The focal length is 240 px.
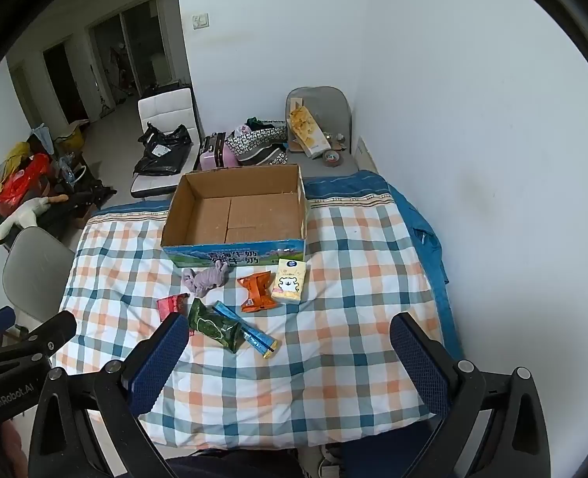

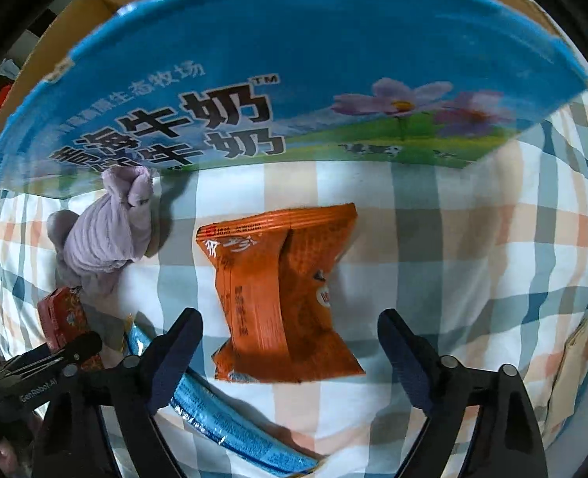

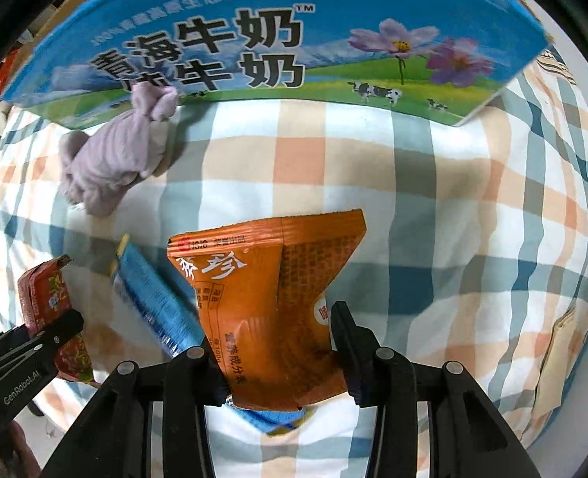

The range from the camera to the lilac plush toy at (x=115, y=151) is 18.2cm.
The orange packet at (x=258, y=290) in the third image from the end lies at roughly 60.6cm from the camera.
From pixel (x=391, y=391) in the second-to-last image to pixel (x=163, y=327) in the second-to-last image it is 20.6cm.
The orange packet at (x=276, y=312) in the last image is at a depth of 7.8cm.
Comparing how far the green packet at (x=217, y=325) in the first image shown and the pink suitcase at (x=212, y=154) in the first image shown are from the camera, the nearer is the green packet.
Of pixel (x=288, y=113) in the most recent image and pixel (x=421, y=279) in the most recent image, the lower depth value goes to pixel (x=421, y=279) in the most recent image.
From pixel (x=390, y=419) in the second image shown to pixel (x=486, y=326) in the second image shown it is 12.3cm.
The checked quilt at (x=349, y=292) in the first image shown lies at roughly 66.4cm from the camera.
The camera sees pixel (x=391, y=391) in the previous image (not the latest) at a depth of 16.3cm.
